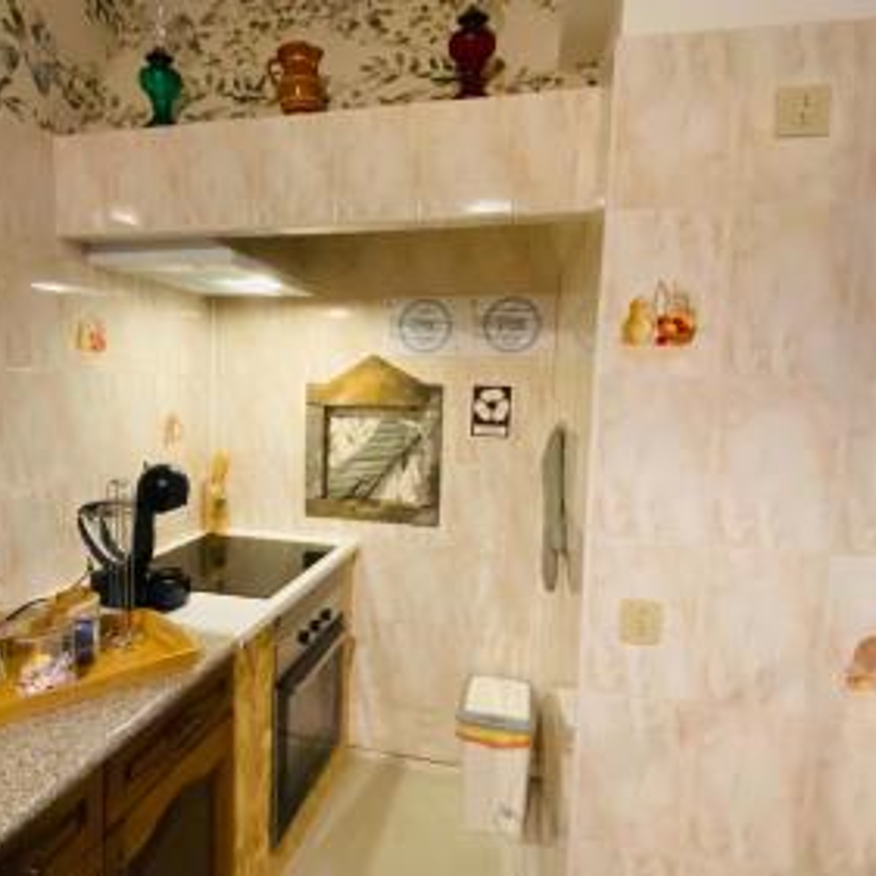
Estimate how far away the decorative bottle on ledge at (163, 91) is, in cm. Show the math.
Edge pixels: (153, 47), (169, 125)
Actual size ≈ 21.7 cm
Size in pixels = √((169 − 153)² + (125 − 47)²) = 80 px
Focal length ≈ 600 px
Depth = focal length × actual size / size in pixels = 600 × 21.7 / 80 = 162.8 cm
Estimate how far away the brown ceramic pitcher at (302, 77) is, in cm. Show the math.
Edge pixels: (298, 40), (298, 114)
Actual size ≈ 19.0 cm
Size in pixels = 114 − 40 = 74 px
Depth = focal length × actual size / size in pixels = 600 × 19.0 / 74 = 154.1 cm
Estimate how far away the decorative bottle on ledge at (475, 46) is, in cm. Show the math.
Edge pixels: (470, 6), (477, 97)
Actual size ≈ 23.4 cm
Size in pixels = √((477 − 470)² + (97 − 6)²) = 91 px
Depth = focal length × actual size / size in pixels = 600 × 23.4 / 91 = 154.3 cm
